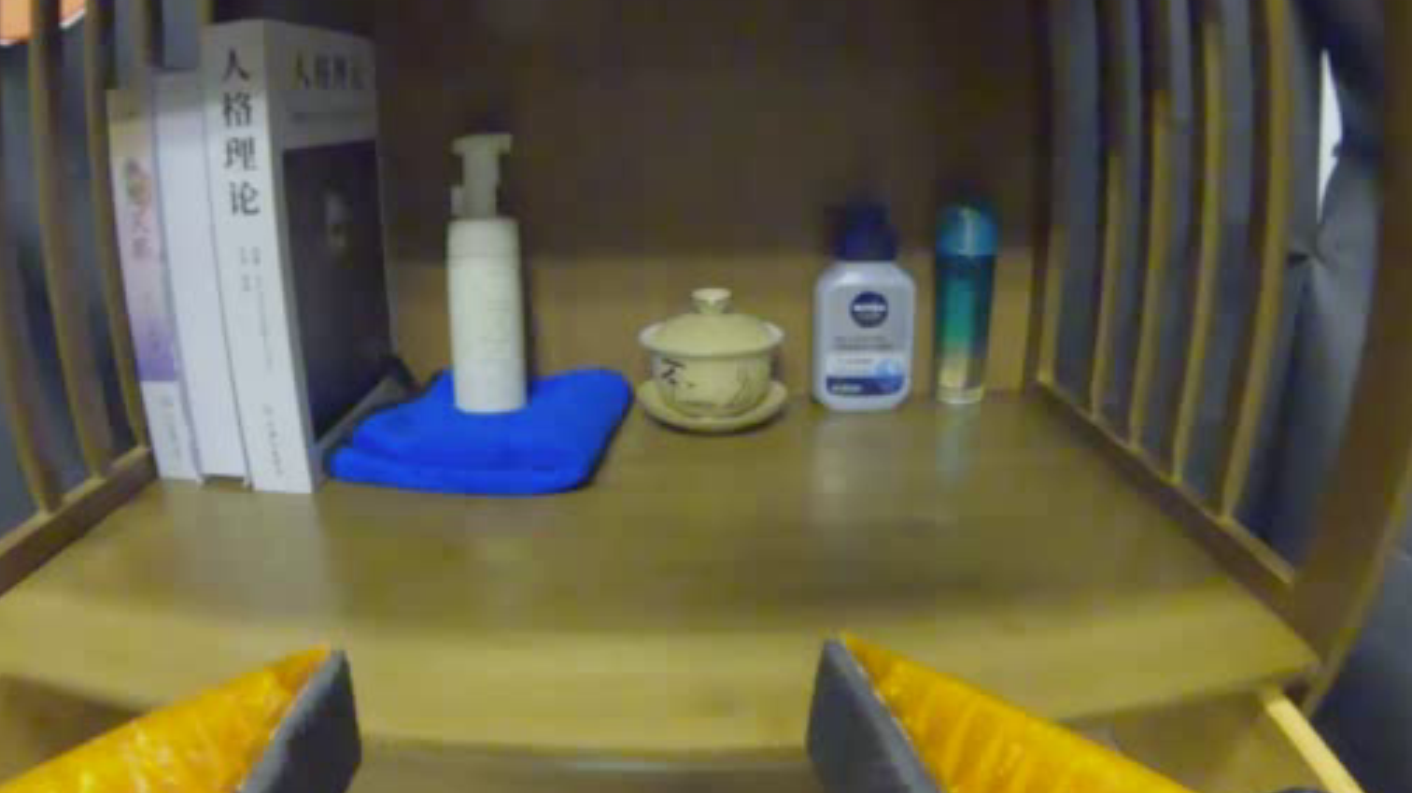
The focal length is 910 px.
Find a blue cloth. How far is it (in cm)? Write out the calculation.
Position in the image: (421, 449)
Opposite edges: (354, 432), (612, 432)
Size in the image = 612 - 354 = 258 px
Physical size ≈ 13.9 cm
Distance = focal length * physical size / size in the image = 910 * 13.9 / 258 = 49.0 cm
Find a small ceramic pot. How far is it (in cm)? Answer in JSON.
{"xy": [707, 351], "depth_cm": 50.0}
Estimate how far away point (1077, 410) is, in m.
0.476
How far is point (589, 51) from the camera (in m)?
0.542
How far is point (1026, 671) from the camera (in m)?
0.262
